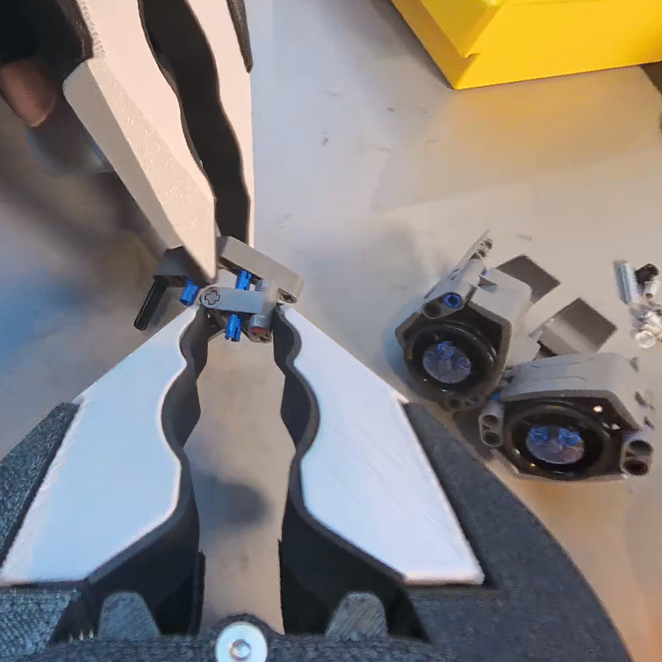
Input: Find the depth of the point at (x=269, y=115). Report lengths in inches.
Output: It's roughly 9.2 inches from the lens.
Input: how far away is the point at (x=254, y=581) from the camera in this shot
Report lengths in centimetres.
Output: I'd estimate 13.9 centimetres.
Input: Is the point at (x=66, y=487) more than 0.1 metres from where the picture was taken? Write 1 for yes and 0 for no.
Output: 0
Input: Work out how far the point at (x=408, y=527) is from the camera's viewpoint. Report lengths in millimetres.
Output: Looks like 72 millimetres.
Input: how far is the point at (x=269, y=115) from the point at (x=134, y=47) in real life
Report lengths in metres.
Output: Approximately 0.126 metres.
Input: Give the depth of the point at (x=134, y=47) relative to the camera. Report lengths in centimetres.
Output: Approximately 11.3 centimetres.
